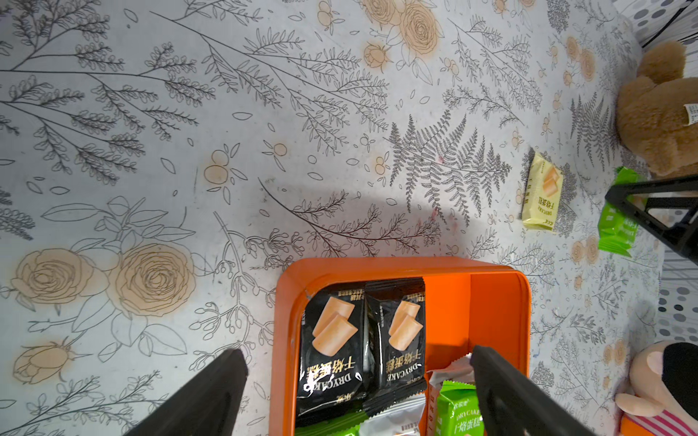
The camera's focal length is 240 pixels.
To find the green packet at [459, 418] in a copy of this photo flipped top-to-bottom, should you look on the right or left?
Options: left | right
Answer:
right
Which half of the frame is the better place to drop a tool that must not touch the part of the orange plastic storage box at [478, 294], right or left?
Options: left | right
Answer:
left
